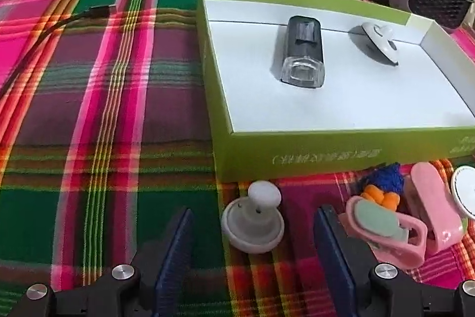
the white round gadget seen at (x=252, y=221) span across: 24 mm
